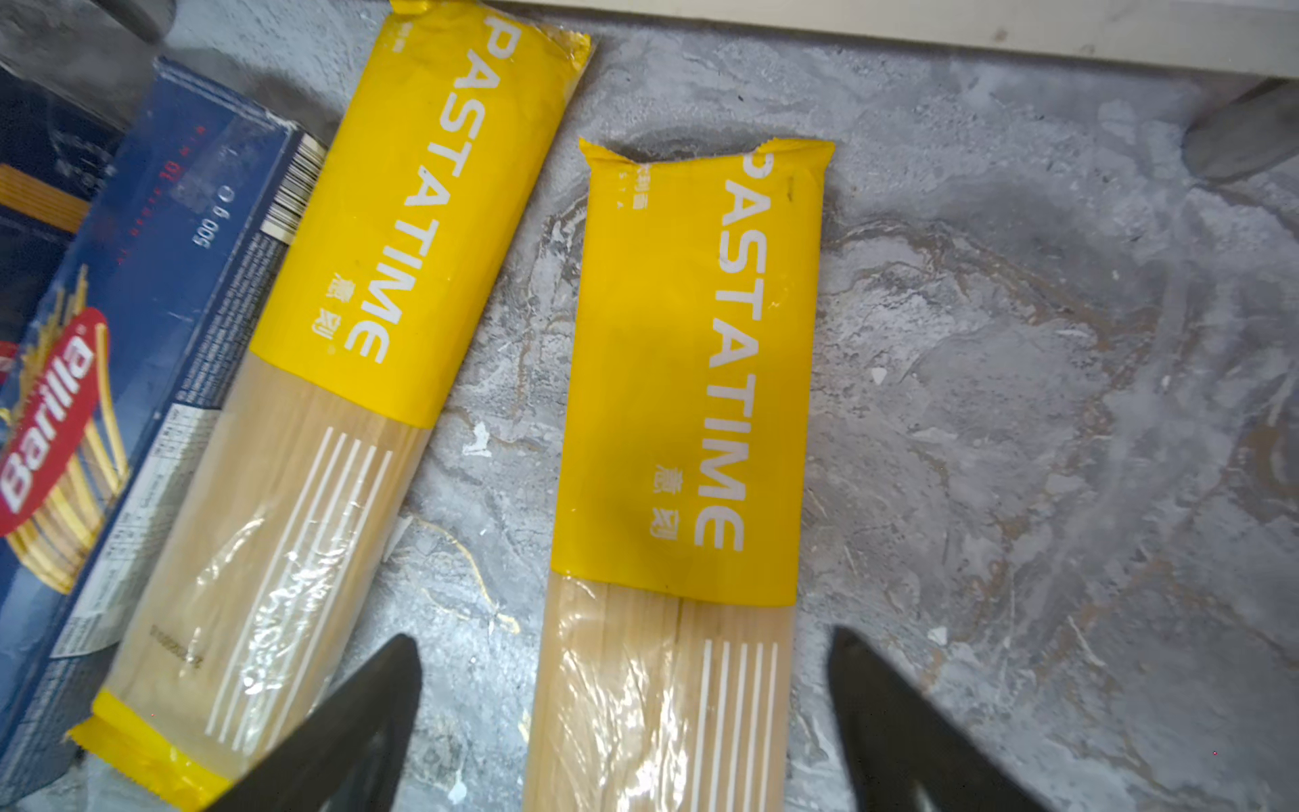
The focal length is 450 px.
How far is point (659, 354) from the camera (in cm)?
15.4
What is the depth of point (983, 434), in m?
0.163
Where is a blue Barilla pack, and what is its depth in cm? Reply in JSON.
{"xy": [151, 306], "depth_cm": 16.6}
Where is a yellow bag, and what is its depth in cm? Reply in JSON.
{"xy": [660, 708], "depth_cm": 14.9}
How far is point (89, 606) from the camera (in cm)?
17.2
